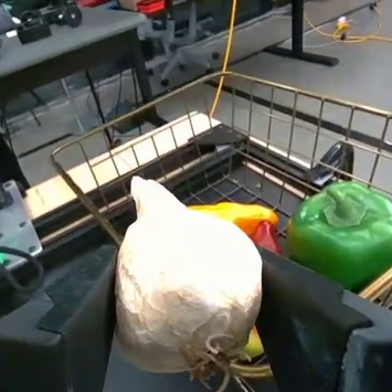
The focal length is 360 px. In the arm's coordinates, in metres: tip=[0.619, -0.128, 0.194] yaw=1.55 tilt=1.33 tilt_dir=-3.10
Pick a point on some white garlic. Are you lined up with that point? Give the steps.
White garlic: at (186, 281)
Where the gripper would land if lowered straight down: (188, 260)
Error right in the image ≈ 0.000 m
Error up in the image ≈ -0.021 m
Image right, in the arm's axes = (cos(yaw), sin(yaw)) = (cos(1.55), sin(1.55)) = (0.021, 1.000)
Image up, in the arm's axes = (-sin(yaw), cos(yaw)) = (-1.000, 0.021)
Move = error right × image right + error up × image up = 0.000 × (0.021, 1.000) + (-0.021) × (-1.000, 0.021) = (0.021, 0.000) m
Goal = tip + move = (0.619, -0.128) + (0.021, 0.000) = (0.640, -0.128) m
Distance to move = √(0.021² + 0.000²) = 0.021 m
Lined up (within 0.02 m)? 0.021 ≥ 0.02, so no
